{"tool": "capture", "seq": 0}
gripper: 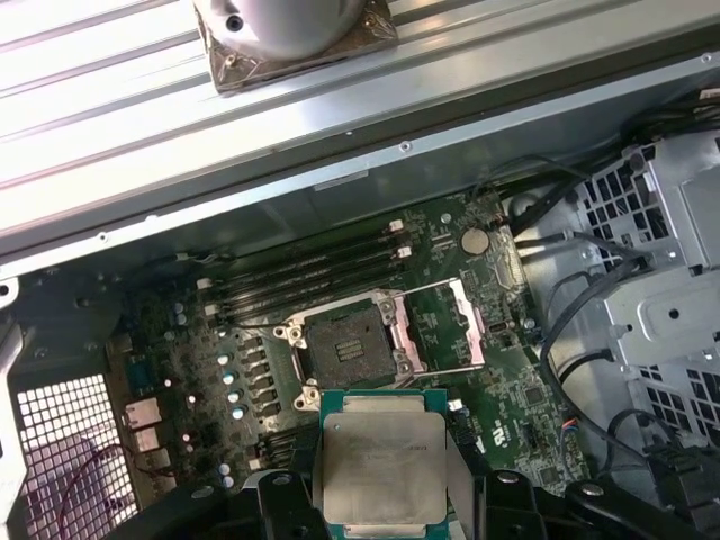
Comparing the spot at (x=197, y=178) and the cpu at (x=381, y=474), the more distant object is the spot at (x=197, y=178).
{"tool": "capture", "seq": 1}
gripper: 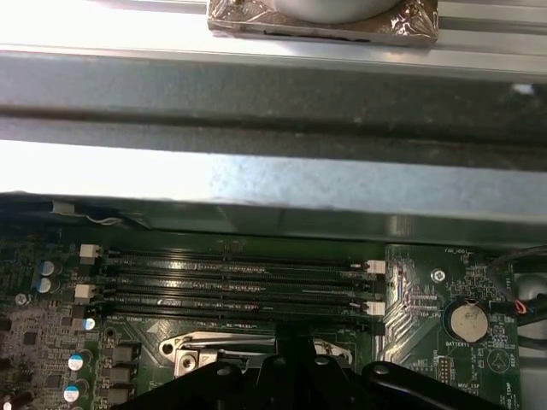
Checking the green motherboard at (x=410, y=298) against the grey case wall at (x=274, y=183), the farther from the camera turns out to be the green motherboard.
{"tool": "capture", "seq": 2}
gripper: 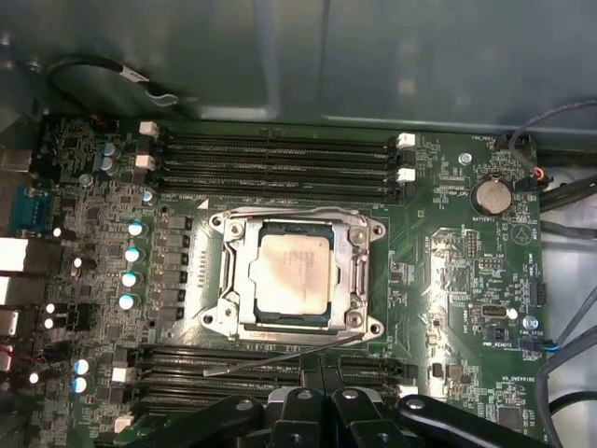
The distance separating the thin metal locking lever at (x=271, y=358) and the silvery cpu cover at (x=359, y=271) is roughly 7 centimeters.
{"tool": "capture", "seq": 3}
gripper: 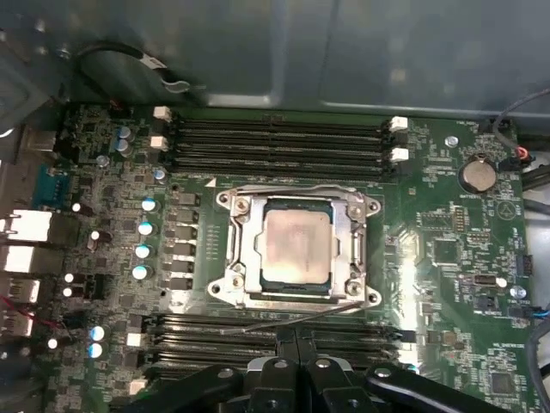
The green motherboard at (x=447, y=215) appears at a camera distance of 21 centimeters.
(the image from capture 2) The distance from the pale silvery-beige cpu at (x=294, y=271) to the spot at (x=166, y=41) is 13 centimeters.
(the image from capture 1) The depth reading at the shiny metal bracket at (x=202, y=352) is 18 centimeters.
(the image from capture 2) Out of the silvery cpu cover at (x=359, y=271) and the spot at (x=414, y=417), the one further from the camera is the silvery cpu cover at (x=359, y=271).
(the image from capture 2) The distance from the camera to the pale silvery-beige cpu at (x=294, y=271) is 20 centimeters.
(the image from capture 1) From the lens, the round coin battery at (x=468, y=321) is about 18 centimeters away.
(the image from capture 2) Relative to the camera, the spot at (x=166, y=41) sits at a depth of 16 centimeters.
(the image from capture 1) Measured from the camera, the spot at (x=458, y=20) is 24 centimeters away.
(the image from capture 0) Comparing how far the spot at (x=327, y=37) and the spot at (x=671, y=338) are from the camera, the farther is the spot at (x=327, y=37).
